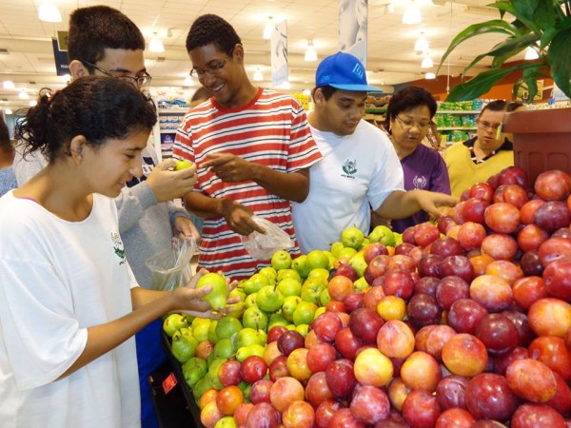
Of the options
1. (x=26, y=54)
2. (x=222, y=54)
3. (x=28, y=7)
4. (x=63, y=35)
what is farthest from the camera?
(x=26, y=54)

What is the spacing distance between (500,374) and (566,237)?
340 millimetres

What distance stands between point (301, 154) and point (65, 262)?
50.9 inches

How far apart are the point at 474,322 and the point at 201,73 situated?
1651mm

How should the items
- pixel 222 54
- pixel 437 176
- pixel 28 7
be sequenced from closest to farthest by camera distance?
1. pixel 222 54
2. pixel 437 176
3. pixel 28 7

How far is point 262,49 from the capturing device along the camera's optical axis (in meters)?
13.0

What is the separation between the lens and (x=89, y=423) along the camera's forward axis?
4.30 ft

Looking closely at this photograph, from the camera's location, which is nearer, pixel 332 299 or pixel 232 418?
pixel 232 418

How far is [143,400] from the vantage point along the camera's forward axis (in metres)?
1.95

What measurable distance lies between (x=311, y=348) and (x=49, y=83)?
812 inches

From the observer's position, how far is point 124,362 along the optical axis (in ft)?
5.14

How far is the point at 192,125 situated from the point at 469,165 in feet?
8.51

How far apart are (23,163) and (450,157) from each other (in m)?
3.49

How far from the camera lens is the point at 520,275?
1012mm

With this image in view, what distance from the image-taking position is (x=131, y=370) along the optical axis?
1589mm

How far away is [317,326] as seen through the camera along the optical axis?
1.15m

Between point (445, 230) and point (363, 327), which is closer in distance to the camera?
point (363, 327)

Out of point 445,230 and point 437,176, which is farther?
point 437,176

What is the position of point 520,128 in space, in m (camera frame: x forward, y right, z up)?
(1.17, 0.61, 0.22)

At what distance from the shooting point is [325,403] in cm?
100

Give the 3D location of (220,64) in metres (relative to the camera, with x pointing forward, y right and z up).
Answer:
(2.04, -0.29, 0.67)

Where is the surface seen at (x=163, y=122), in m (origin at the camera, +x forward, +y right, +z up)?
(6.71, -1.80, 1.35)

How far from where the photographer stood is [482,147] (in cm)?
407
